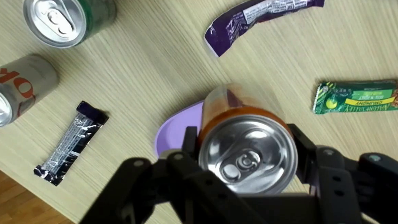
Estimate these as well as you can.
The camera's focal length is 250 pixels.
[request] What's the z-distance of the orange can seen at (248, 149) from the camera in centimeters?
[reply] 14.1cm
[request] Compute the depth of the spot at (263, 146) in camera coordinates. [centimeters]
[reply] 14.1cm
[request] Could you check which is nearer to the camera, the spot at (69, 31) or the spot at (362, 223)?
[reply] the spot at (362, 223)
